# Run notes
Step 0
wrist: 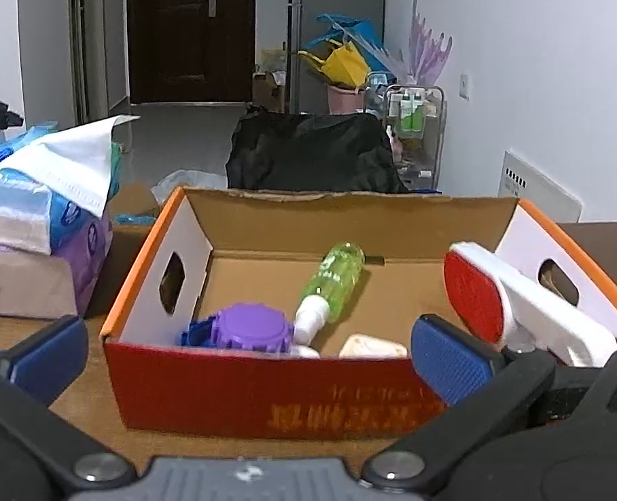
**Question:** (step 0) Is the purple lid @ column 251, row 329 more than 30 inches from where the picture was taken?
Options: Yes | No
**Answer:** No

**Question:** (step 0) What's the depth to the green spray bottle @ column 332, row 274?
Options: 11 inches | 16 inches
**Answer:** 16 inches

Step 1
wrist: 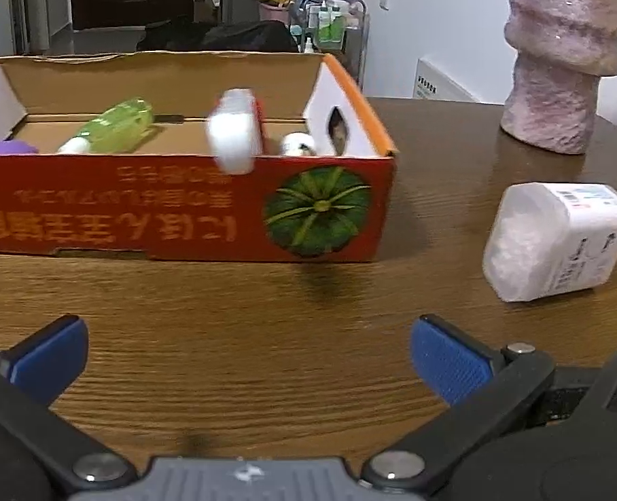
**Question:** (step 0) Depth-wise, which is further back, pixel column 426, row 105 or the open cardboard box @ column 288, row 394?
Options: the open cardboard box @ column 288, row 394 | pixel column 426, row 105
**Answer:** pixel column 426, row 105

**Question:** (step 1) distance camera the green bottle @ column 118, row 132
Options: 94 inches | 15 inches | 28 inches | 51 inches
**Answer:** 15 inches

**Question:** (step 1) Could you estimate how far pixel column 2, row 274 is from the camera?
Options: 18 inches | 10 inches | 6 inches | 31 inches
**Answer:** 10 inches

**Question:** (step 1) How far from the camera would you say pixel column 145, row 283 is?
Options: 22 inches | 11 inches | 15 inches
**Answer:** 11 inches

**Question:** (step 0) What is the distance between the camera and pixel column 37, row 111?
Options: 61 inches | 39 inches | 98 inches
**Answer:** 98 inches

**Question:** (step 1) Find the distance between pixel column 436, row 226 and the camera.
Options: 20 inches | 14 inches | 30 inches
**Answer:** 14 inches

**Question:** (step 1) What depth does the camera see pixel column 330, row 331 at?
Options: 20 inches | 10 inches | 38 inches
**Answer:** 10 inches

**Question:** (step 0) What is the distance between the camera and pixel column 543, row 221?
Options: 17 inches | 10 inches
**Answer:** 17 inches

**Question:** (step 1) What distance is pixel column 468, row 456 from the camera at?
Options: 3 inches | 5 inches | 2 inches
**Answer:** 3 inches

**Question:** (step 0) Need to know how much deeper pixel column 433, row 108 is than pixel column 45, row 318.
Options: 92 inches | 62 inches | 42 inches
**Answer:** 62 inches

